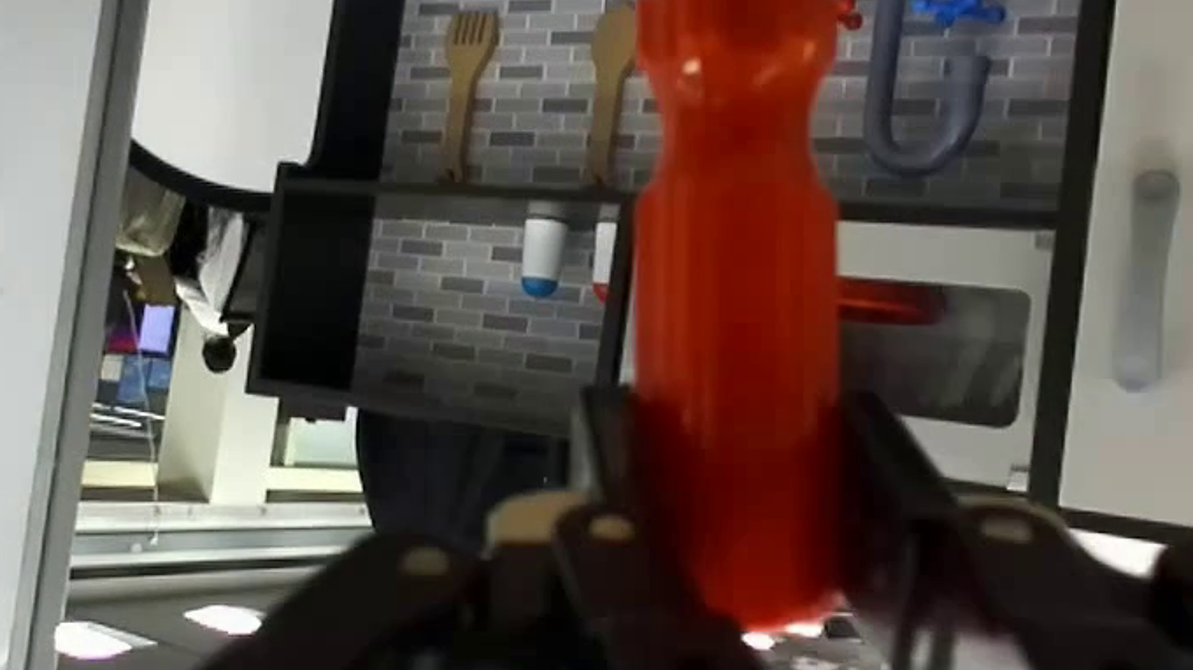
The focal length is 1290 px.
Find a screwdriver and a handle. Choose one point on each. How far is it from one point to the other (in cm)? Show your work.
Screwdriver: at (739, 428), depth ≈ 15.3 cm
Handle: at (1135, 358), depth ≈ 57.9 cm
Difference across the image ≈ 25.5 cm
Depth difference = 57.9 - 15.3 = 42.6 cm
Straight-line distance = √(difference across the image² + depth difference²) = √(25.5² + 42.6²) = 49.6 cm
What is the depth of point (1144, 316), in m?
0.58
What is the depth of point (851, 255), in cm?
81.9
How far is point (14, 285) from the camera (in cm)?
122.0
